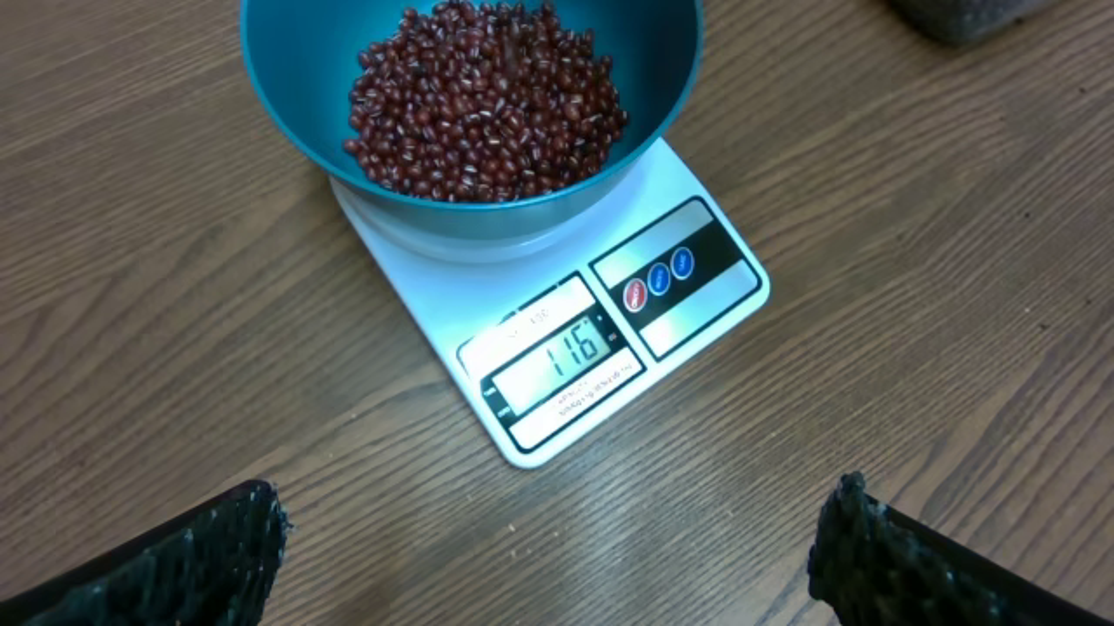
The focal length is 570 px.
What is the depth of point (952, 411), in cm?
27.5
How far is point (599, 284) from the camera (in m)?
0.262
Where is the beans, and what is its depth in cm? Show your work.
Pixel: (479, 96)
Endpoints: (349, 99), (621, 105)
Size in the image = sqrt((621 - 349)**2 + (105 - 99)**2) = 272 px
True size ~ 12.3 cm
Depth = focal length * true size / size in the image = 570 * 12.3 / 272 = 25.8 cm
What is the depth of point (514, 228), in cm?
20.8
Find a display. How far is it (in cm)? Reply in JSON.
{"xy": [561, 353], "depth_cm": 25.4}
